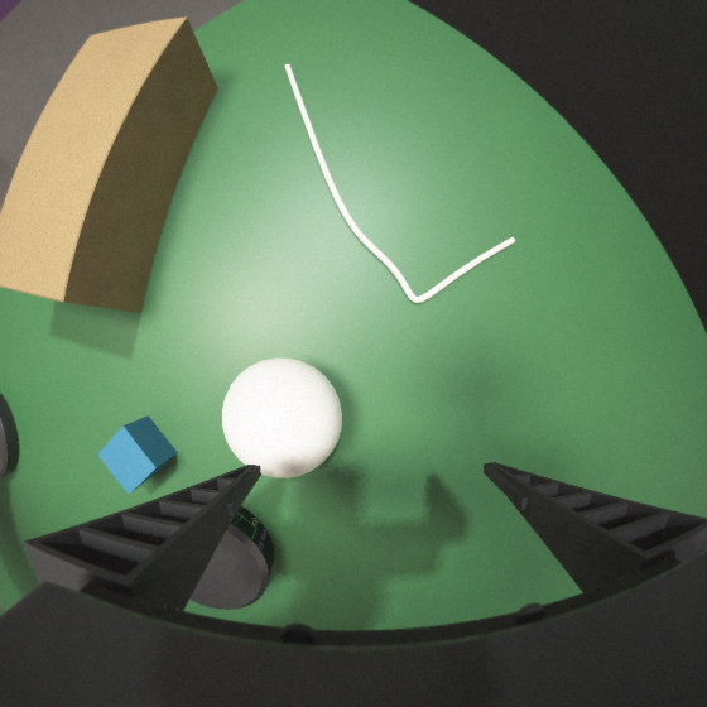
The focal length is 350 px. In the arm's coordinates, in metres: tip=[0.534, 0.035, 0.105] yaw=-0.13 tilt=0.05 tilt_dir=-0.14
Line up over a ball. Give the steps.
Ball: at (282, 417)
Spot straight below the gripper: (358, 422)
Gap right in the picture: about -0.040 m
Gap up in the picture: about 0.017 m
Picture right, in the arm's axes = (cos(yaw), sin(yaw)) = (cos(-0.13), sin(-0.13)) = (0.992, -0.130)
Picture up, in the arm's axes = (-sin(yaw), cos(yaw)) = (0.130, 0.992)
Move = gap right * picture right + gap up * picture up = -0.040 * (0.992, -0.130) + 0.017 * (0.130, 0.992) = (-0.037, 0.022) m
Goal = tip + move = (0.534, 0.035) + (-0.037, 0.022) = (0.497, 0.057) m
Distance to move = sqrt((-0.037)^2 + 0.022^2) = 0.043 m
Lined up to begin with (within 0.02 m)? 0.043 >= 0.02, so no
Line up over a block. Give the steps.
Block: at (136, 453)
Spot straight below the gripper: (358, 422)
Gap right in the picture: about -0.141 m
Gap up in the picture: about -0.018 m
Picture right, in the arm's axes = (cos(yaw), sin(yaw)) = (cos(-0.13), sin(-0.13)) = (0.992, -0.130)
Picture up, in the arm's axes = (-sin(yaw), cos(yaw)) = (0.130, 0.992)
Move = gap right * picture right + gap up * picture up = -0.141 * (0.992, -0.130) + (-0.018) * (0.130, 0.992) = (-0.142, 0.000) m
Goal = tip + move = (0.534, 0.035) + (-0.142, 0.000) = (0.392, 0.035) m
Distance to move = sqrt((-0.142)^2 + 0.000^2) = 0.142 m
Lined up to begin with (within 0.02 m)? 0.142 >= 0.02, so no
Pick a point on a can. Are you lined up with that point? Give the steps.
Can: at (237, 566)
Spot straight below the gripper: (358, 422)
Gap right in the picture: about -0.080 m
Gap up in the picture: about -0.093 m
Picture right, in the arm's axes = (cos(yaw), sin(yaw)) = (cos(-0.13), sin(-0.13)) = (0.992, -0.130)
Picture up, in the arm's axes = (-sin(yaw), cos(yaw)) = (0.130, 0.992)
Move = gap right * picture right + gap up * picture up = -0.080 * (0.992, -0.130) + (-0.093) * (0.130, 0.992) = (-0.091, -0.082) m
Goal = tip + move = (0.534, 0.035) + (-0.091, -0.082) = (0.443, -0.047) m
Distance to move = sqrt((-0.091)^2 + (-0.082)^2) = 0.122 m
Lined up (within 0.02 m)? 0.122 >= 0.02, so no
